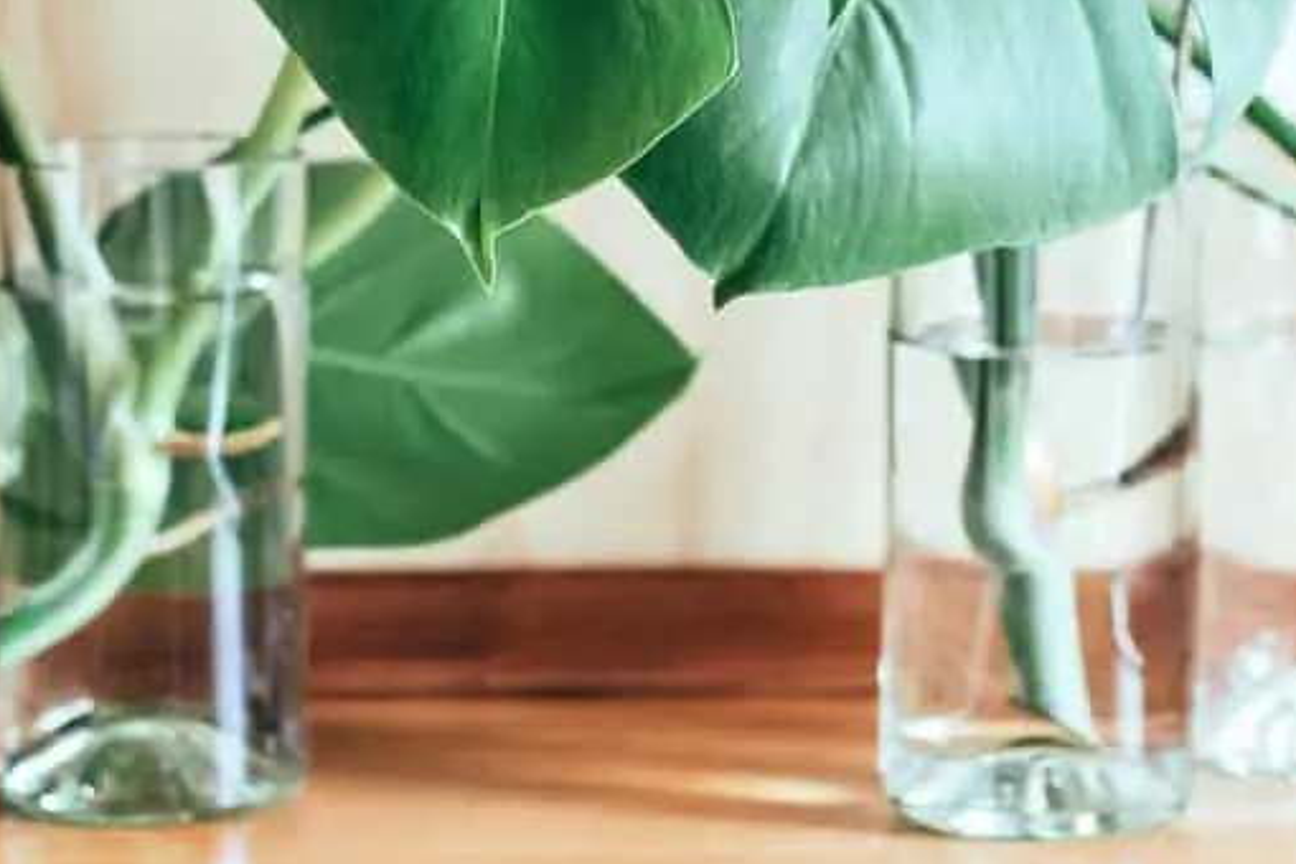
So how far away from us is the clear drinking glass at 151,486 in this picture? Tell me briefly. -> The clear drinking glass at 151,486 has a depth from the camera of 39 inches.
